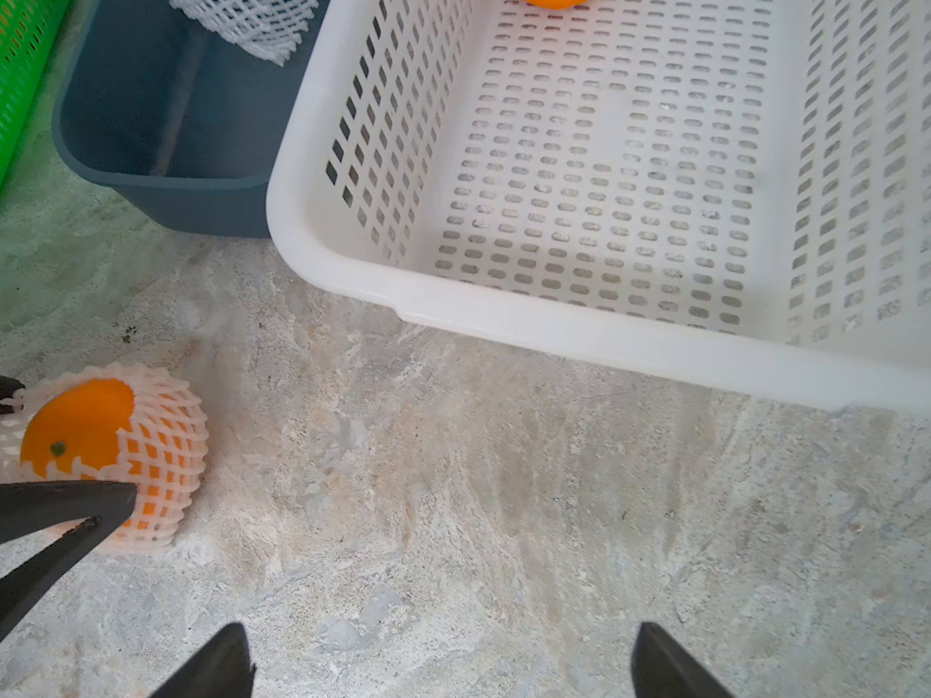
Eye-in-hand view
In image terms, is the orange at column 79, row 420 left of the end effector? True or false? true
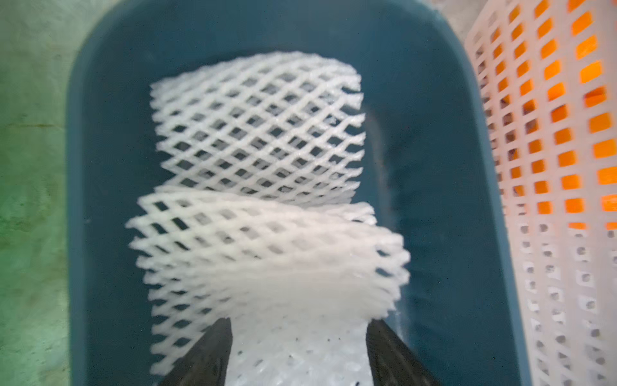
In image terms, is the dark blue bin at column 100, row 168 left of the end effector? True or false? true
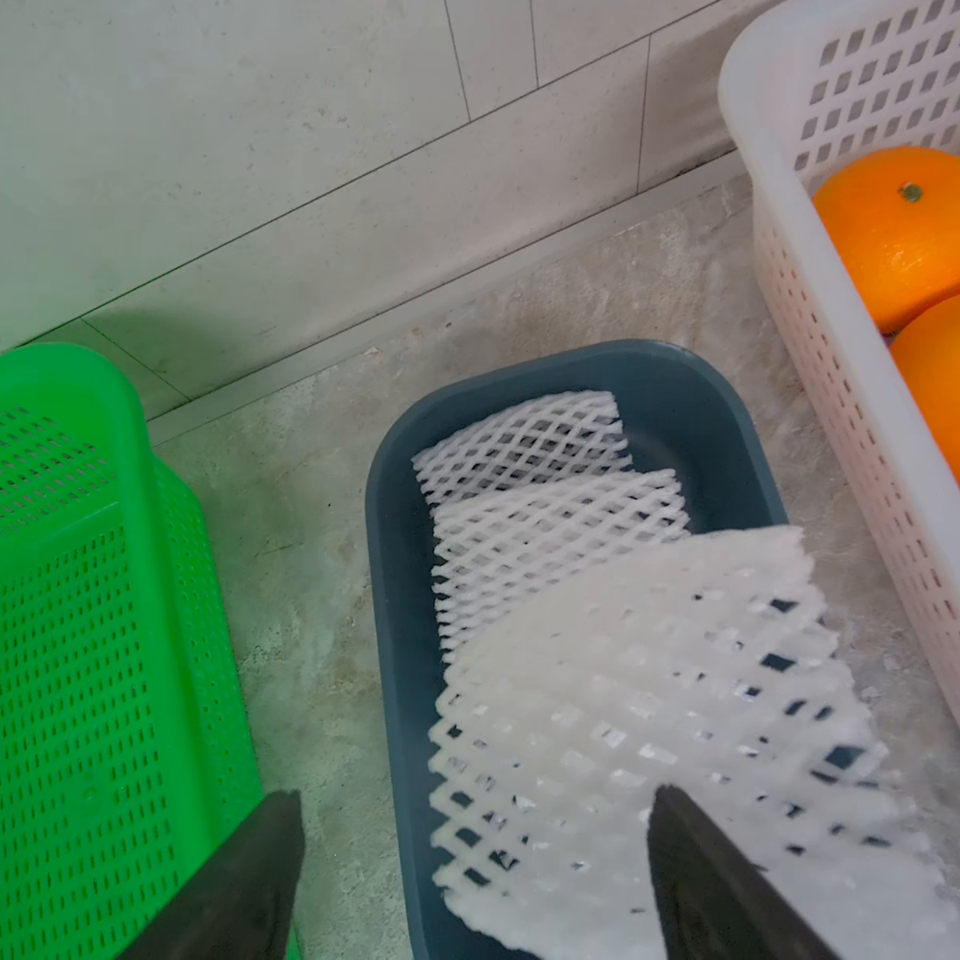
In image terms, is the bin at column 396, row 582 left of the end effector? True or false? true
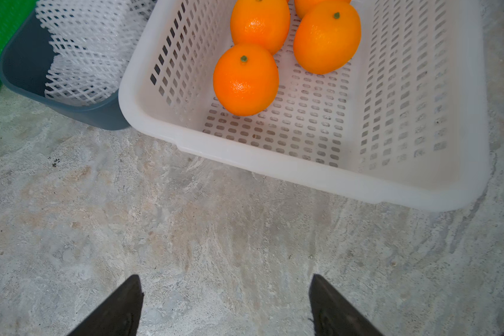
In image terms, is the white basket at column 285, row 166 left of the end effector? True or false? false
